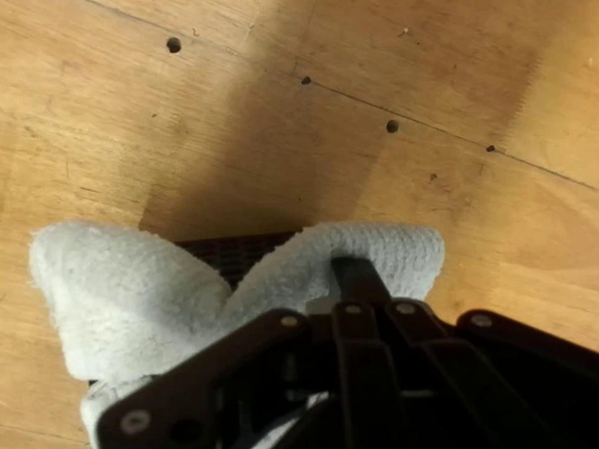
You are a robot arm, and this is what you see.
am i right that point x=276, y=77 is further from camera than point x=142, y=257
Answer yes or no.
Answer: yes
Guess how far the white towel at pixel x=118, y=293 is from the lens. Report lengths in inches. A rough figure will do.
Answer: 6 in
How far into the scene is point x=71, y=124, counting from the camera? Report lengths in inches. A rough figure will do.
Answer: 12 in
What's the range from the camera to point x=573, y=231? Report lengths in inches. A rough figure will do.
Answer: 15 in
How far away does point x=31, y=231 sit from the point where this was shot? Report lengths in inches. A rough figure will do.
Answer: 12 in
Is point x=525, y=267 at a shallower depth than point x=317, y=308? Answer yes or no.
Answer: no
